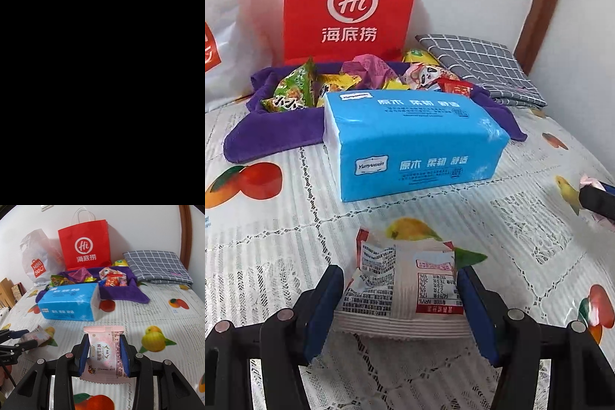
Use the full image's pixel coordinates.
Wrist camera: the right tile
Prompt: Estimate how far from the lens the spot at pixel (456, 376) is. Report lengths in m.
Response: 0.101

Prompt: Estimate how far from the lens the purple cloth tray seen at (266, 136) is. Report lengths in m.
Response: 0.180

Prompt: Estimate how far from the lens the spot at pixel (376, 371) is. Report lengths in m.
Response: 0.096

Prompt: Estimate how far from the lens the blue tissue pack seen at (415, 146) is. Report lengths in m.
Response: 0.160

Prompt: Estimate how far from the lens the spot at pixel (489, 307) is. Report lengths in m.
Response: 0.078

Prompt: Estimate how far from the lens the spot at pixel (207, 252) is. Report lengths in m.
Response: 0.114

